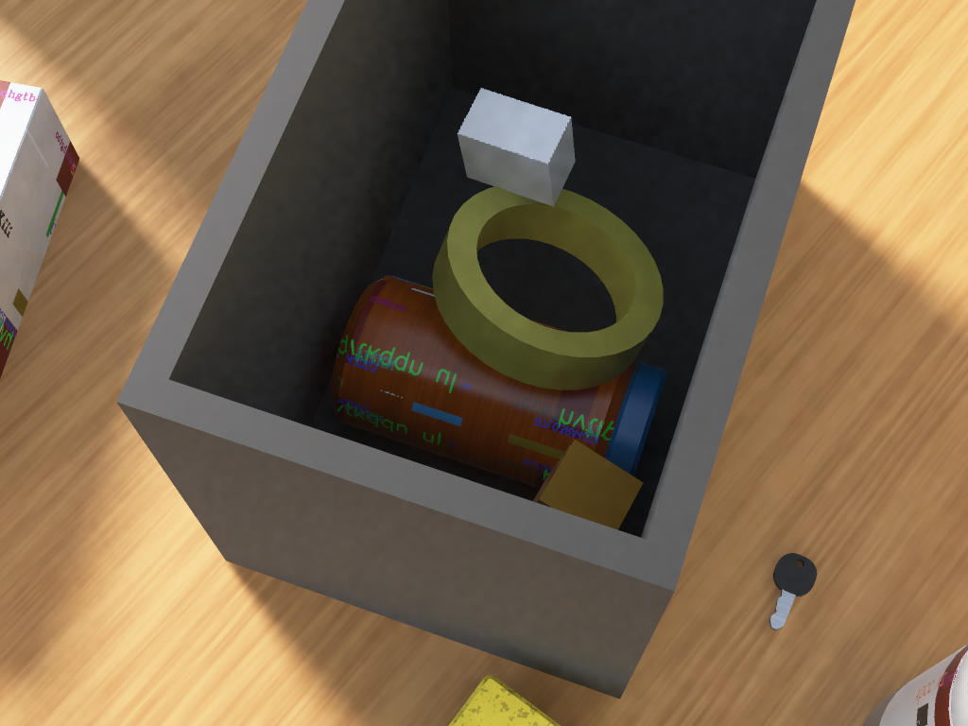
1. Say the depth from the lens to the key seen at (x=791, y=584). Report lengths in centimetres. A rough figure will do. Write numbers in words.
Sixty-nine centimetres.
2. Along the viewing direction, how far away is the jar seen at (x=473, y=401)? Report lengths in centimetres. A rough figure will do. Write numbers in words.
Sixty-six centimetres.
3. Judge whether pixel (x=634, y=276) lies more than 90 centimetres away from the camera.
Nope.
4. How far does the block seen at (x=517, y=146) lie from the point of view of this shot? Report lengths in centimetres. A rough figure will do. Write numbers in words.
Sixty-four centimetres.
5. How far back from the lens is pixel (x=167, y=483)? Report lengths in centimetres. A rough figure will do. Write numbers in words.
Seventy-two centimetres.
